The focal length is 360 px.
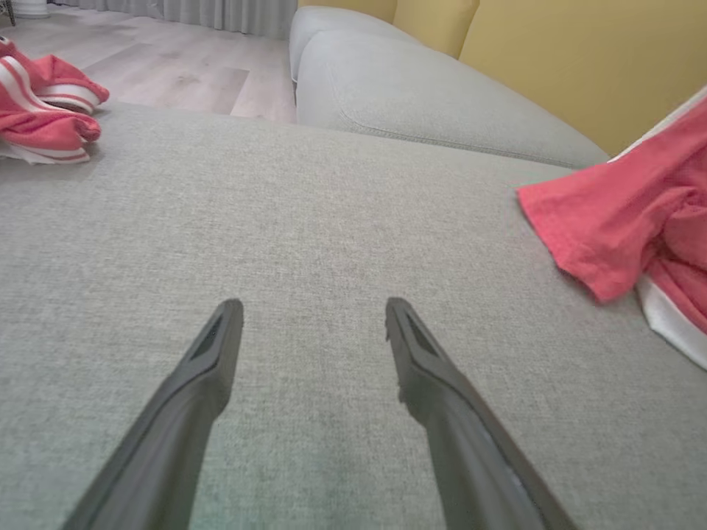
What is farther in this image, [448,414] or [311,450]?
[311,450]

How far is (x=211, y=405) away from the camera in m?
0.074

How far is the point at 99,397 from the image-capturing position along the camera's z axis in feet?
0.372

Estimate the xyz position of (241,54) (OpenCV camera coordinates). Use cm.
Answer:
(-74.5, -140.6, 237.0)

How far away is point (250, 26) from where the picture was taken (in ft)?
10.020

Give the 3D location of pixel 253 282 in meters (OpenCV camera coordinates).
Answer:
(-0.047, 0.008, 0.167)

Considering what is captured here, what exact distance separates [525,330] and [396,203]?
115 millimetres

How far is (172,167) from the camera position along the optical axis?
9.19 inches

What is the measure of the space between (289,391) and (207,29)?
11.858ft

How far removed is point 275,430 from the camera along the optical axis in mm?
122

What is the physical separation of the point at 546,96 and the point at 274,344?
1097mm

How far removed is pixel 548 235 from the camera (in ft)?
0.836

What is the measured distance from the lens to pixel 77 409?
0.357ft

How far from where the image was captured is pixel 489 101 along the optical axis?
0.738m

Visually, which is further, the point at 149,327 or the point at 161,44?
the point at 161,44

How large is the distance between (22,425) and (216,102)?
1.650m

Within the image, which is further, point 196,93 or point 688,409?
point 196,93

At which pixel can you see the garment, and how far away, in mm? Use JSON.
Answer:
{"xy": [688, 199], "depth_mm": 217}
